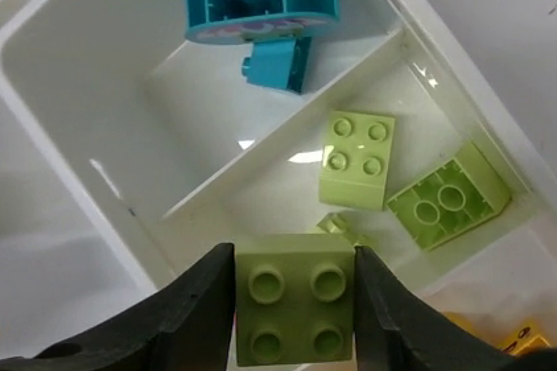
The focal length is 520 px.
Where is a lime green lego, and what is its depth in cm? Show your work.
Pixel: (294, 277)
Edges: (294, 235), (296, 363)
Size in pixels = √((296 - 294)² + (363 - 235)²) = 128 px
Physical size ≈ 3.3 cm
Distance = focal length × physical size / size in pixels = 520 × 3.3 / 128 = 13.4 cm
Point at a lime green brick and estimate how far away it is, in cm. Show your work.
Pixel: (359, 139)
Edges: (350, 207), (362, 114)
Size in pixels = √((362 - 350)² + (207 - 114)²) = 94 px
Physical size ≈ 4.4 cm
Distance = focal length × physical size / size in pixels = 520 × 4.4 / 94 = 24.3 cm
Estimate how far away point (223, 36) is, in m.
0.210
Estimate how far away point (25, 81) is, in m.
0.204
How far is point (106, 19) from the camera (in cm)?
21.8
